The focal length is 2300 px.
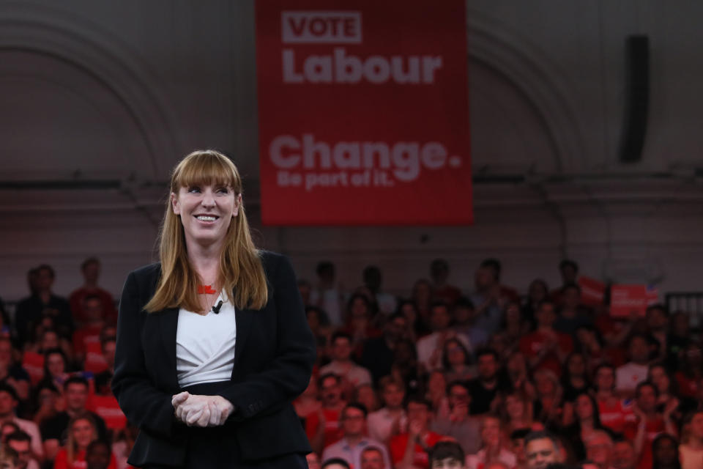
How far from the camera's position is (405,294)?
23.1 m

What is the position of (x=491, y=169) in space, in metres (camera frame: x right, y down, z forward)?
(1.42, -0.66, 23.44)

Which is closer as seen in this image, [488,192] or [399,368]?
[399,368]

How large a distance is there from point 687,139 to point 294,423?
737 inches

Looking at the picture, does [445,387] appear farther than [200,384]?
Yes

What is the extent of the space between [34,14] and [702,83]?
22.1 feet

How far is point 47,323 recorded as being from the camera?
16.4 meters

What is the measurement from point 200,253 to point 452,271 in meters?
18.5

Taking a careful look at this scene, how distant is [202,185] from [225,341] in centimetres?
33

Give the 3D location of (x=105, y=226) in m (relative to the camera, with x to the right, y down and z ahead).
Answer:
(-2.47, -0.08, 23.09)

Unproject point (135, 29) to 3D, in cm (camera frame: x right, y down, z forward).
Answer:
(-213, -202, 2266)

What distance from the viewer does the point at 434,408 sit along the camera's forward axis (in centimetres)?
1462

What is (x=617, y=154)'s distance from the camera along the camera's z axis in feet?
75.3

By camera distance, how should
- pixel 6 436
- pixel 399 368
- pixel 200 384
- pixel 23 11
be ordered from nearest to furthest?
pixel 200 384 → pixel 6 436 → pixel 399 368 → pixel 23 11

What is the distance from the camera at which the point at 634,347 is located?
1663 centimetres

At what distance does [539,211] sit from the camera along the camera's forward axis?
23.6 metres

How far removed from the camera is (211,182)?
4870 mm

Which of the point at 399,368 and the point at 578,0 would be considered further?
the point at 578,0

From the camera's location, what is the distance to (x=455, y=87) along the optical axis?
16.7 m

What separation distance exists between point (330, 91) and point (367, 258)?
266 inches

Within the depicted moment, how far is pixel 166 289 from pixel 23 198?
59.6ft

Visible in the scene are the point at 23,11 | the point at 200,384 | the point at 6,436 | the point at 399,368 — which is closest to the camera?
the point at 200,384

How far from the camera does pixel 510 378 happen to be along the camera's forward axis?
15458mm
